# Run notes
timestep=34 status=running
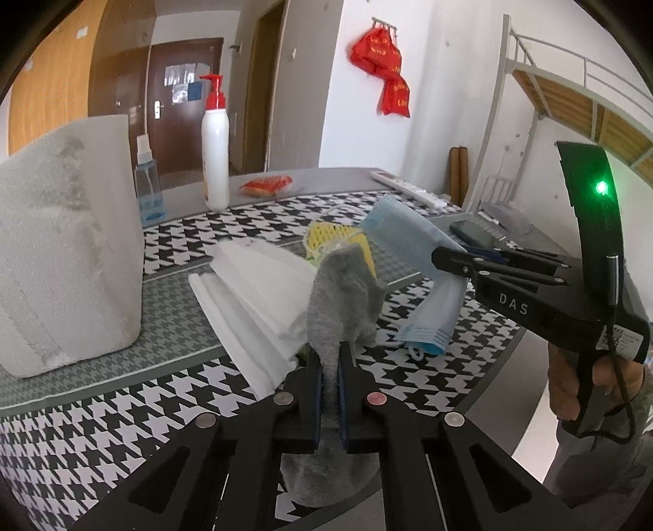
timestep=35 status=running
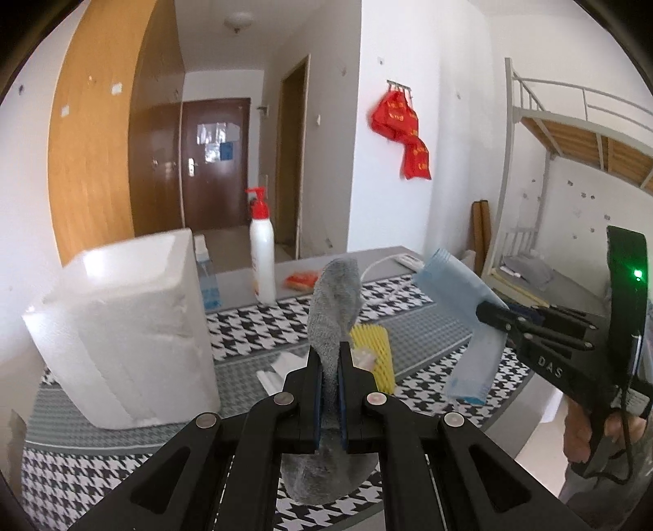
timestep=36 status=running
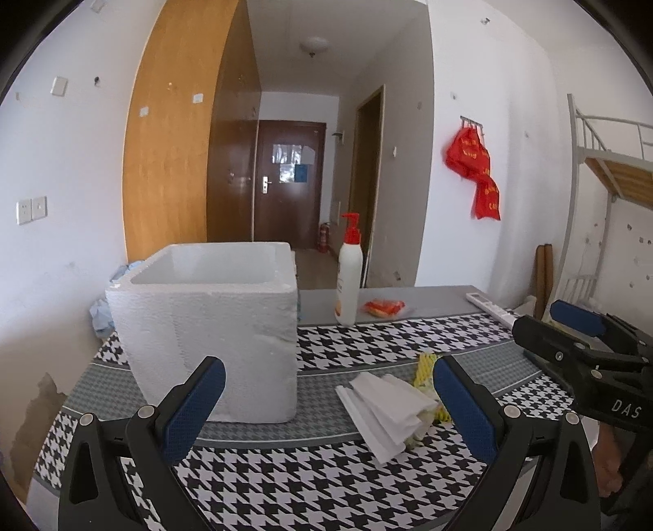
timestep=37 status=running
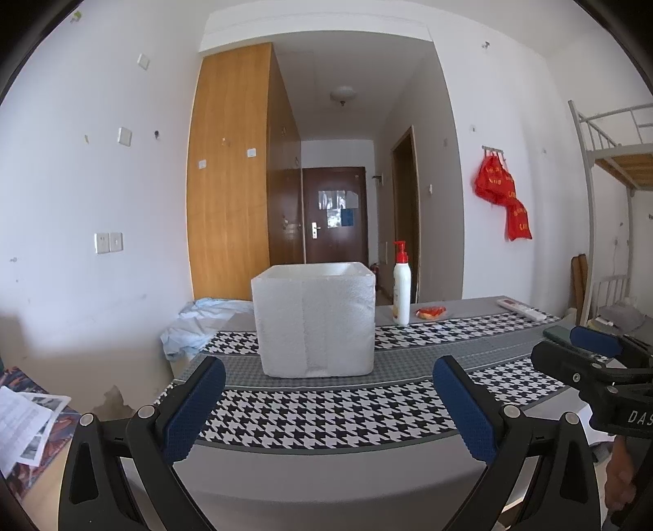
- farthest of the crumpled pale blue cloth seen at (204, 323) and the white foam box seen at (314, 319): the crumpled pale blue cloth
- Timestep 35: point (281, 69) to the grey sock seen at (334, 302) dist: 3312 mm
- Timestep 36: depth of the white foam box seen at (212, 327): 187 mm
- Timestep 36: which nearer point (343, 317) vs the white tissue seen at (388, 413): the white tissue seen at (388, 413)
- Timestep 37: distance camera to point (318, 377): 384 mm
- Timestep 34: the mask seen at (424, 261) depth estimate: 204 mm
